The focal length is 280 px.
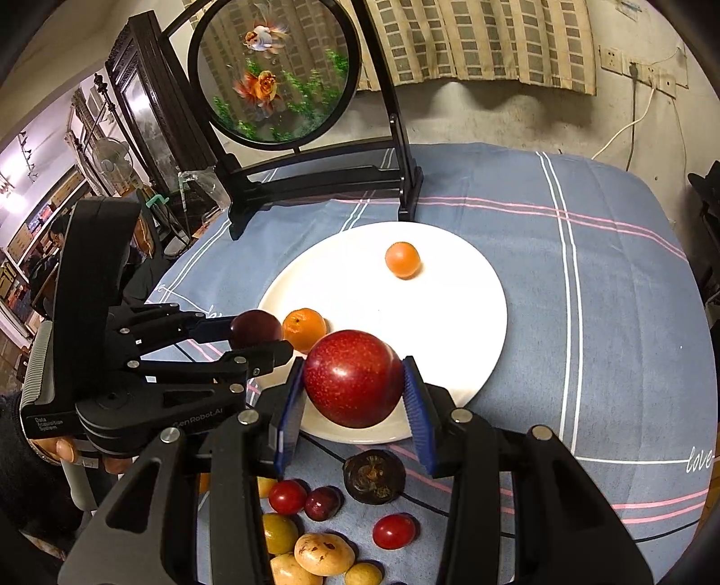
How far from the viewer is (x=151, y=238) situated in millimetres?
1539

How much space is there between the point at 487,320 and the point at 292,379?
0.616 ft

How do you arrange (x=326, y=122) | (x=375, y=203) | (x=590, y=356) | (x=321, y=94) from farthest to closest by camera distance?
(x=375, y=203)
(x=326, y=122)
(x=321, y=94)
(x=590, y=356)

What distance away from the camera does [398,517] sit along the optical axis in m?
0.15

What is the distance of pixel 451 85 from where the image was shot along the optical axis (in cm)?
69.1

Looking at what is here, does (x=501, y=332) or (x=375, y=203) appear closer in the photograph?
(x=501, y=332)

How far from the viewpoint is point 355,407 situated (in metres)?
0.10

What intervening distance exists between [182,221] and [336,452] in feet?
6.10

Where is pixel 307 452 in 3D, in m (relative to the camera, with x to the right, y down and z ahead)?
(-0.045, 0.142, 0.216)

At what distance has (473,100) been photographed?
704 mm

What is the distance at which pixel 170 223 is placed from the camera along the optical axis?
1.71m

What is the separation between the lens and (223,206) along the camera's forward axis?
1.08m

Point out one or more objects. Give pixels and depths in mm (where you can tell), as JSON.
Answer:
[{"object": "blue striped cloth", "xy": [608, 293]}, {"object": "bright red plum", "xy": [353, 376], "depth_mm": 96}]

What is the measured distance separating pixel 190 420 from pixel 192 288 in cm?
40.8

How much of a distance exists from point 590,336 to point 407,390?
0.703ft

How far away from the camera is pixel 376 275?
0.32 metres

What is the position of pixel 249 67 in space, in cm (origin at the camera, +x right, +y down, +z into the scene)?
(-15.9, -33.6, 28.4)

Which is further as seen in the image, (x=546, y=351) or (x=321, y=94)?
(x=321, y=94)
